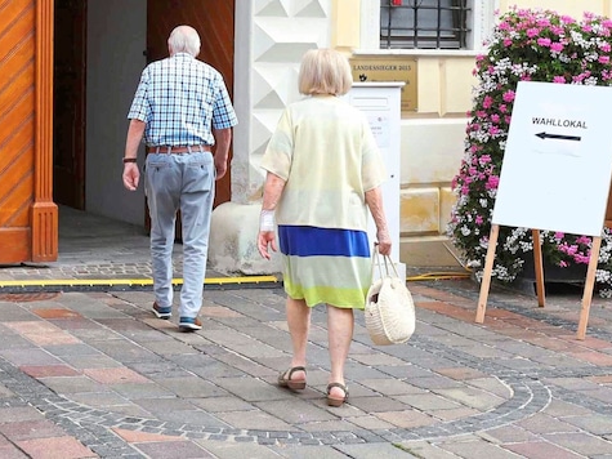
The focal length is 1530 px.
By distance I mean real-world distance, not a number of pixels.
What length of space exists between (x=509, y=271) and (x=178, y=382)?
3.71 meters

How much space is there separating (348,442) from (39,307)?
3355mm

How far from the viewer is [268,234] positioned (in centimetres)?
702

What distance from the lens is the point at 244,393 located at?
7.07m

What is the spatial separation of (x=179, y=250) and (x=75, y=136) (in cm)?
306

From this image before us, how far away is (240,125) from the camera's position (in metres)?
10.9

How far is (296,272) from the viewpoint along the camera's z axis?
7.06 meters

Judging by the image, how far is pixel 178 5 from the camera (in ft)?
38.7

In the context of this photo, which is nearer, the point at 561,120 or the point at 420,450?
the point at 420,450

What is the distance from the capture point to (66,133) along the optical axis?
14.5 meters

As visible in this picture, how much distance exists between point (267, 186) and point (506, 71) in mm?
3817

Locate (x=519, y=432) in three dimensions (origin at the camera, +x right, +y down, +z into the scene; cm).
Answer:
(91, 87, 654)

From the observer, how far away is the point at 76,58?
46.6ft

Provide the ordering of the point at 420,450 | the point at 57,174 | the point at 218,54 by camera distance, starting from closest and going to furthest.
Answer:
the point at 420,450, the point at 218,54, the point at 57,174

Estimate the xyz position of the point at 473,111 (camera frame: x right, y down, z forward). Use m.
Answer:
(1.16, -0.82, 10.61)

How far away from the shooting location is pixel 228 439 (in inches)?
245

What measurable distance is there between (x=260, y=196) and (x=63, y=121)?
4227mm

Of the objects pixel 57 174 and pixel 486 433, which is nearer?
pixel 486 433

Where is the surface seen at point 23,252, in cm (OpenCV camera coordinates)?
(-193, 15, 1046)

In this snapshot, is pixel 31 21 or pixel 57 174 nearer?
pixel 31 21

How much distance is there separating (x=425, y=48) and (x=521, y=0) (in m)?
0.85

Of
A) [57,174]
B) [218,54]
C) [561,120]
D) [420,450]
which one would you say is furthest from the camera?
[57,174]

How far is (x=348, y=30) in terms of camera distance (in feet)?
36.3
